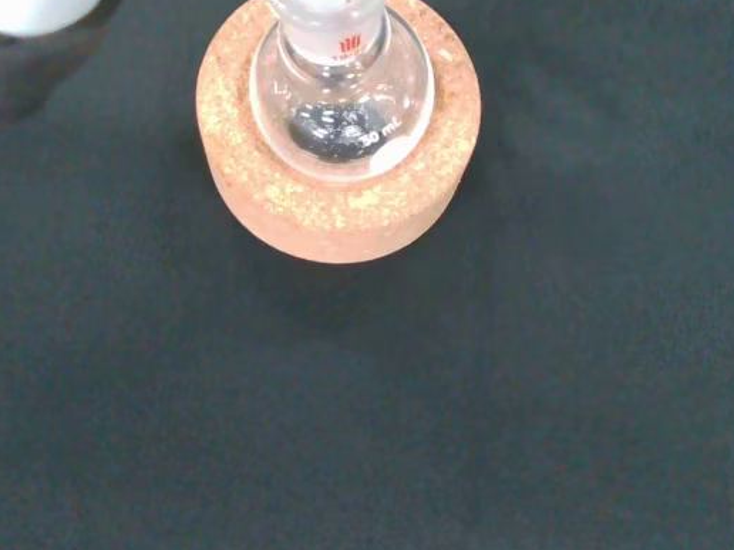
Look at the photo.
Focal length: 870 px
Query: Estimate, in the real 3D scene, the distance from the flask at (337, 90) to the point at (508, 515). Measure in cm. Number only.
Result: 12.3
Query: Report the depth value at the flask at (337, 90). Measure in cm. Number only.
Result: 21.8
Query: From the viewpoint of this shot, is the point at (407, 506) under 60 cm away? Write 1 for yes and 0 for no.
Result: 1
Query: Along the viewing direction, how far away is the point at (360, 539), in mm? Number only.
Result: 235
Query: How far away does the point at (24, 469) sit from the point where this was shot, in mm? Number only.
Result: 233
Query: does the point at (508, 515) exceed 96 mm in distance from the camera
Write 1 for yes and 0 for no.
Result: 1
